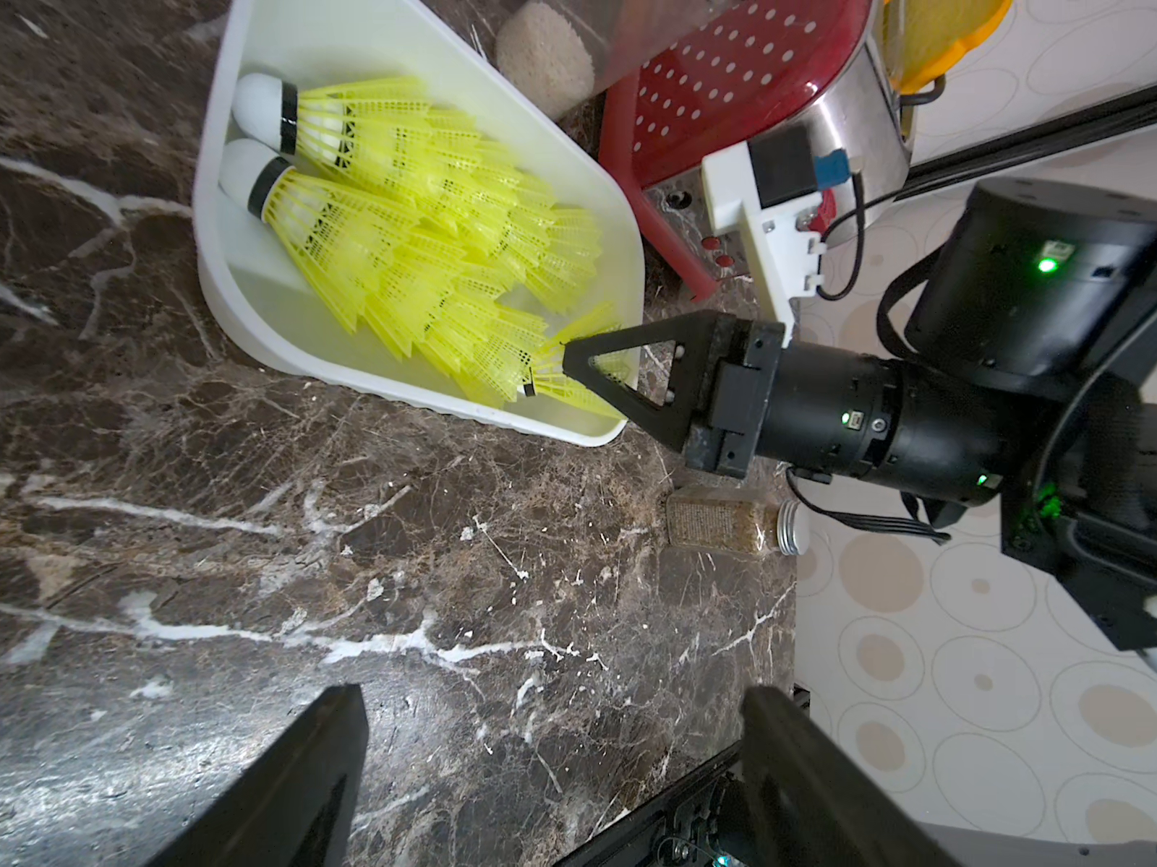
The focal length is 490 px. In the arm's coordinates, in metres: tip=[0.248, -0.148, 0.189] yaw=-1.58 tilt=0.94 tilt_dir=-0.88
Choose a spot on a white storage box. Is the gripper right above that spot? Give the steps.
White storage box: pixel (319, 43)
Spot straight below the gripper: (263, 575)
Gap right in the picture ~ 0.003 m
Gap up in the picture ~ 0.219 m
Picture right, in the arm's axes = (cos(yaw), sin(yaw)) = (cos(-1.58), sin(-1.58)) = (-0.009, -1.000)
Picture up, in the arm's axes = (-sin(yaw), cos(yaw)) = (1.000, -0.009)
Move = gap right * picture right + gap up * picture up = 0.003 * (-0.009, -1.000) + 0.219 * (1.000, -0.009) = (0.219, -0.005) m
Goal = tip + move = (0.248, -0.148) + (0.219, -0.005) = (0.467, -0.153) m
Length of the move = sqrt(0.219**2 + (-0.005)**2) = 0.219 m
Lined up (within 0.02 m)? 0.219 >= 0.02, so no
